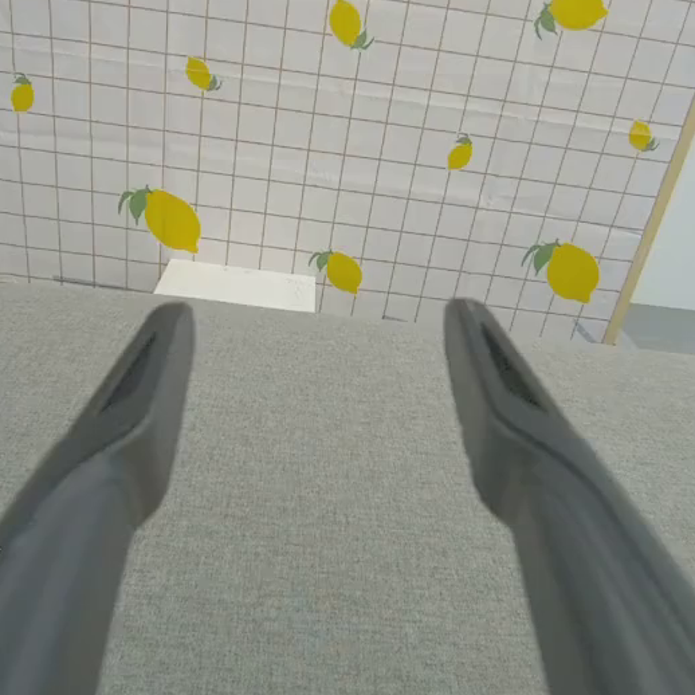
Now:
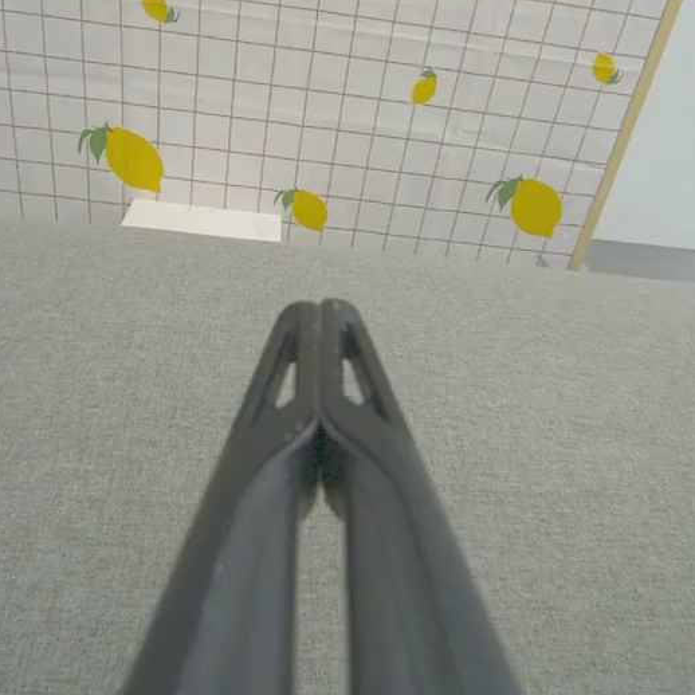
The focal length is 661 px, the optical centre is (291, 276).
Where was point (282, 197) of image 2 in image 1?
[317, 259]
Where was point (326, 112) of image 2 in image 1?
[363, 176]
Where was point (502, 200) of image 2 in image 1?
[538, 264]
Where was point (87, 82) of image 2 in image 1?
[130, 146]
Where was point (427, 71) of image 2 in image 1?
[463, 138]
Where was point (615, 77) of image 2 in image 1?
[651, 144]
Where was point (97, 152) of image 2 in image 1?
[136, 213]
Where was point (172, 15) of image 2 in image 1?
[214, 83]
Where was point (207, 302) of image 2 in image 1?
[257, 380]
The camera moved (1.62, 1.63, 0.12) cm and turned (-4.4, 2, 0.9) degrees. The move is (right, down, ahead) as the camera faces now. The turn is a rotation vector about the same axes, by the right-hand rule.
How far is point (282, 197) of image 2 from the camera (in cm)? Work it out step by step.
Match in image 1: (317, 259)
Lens distortion: small
With the camera's turn undone = (317, 259) rotated by (4.4, -2, -0.9) degrees = (293, 208)
Shift in x = 293 - 282 = 11 px
Pixels from centre = 293 - 291 = 2 px
Depth = (focal length * move right - pixels from centre * move ahead) / shift = (661 * 1.62 - 2 * 0.12) / 11 = (1070.82 - 0.24) / 11 = 1070.58 / 11 = 97.3 cm
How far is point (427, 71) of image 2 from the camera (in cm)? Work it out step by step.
Match in image 1: (463, 138)
Lens distortion: small
With the camera's turn undone = (463, 138) rotated by (4.4, -2, -0.9) degrees = (439, 83)
Shift in x = 439 - 427 = 12 px
Pixels from centre = 439 - 291 = 148 px
Depth = (focal length * move right - pixels from centre * move ahead) / shift = (661 * 1.62 - 148 * 0.12) / 12 = (1070.82 - 17.76) / 12 = 1053.06 / 12 = 87.8 cm
